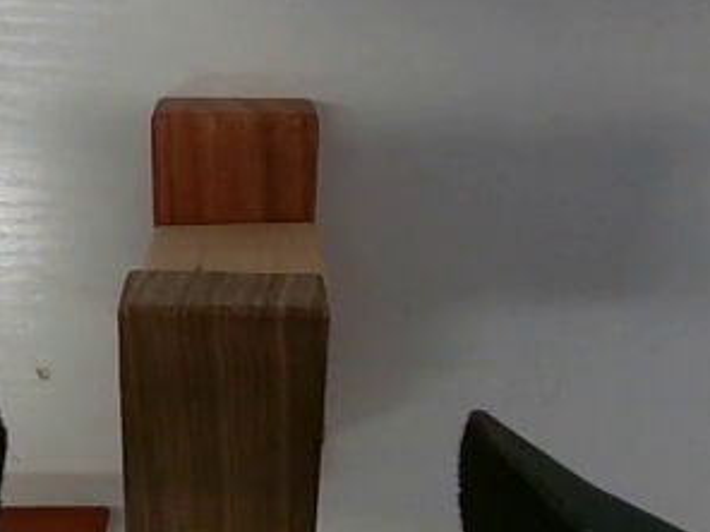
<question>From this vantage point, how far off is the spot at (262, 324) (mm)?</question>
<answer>131 millimeters</answer>
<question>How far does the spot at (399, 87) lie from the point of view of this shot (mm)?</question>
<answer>179 millimeters</answer>
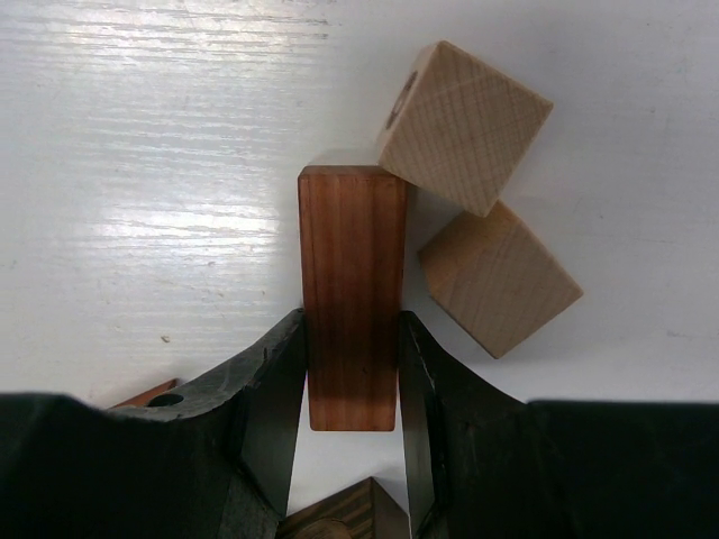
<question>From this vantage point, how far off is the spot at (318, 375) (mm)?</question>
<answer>142 millimeters</answer>
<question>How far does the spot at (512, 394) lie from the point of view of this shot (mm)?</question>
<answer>165 millimeters</answer>
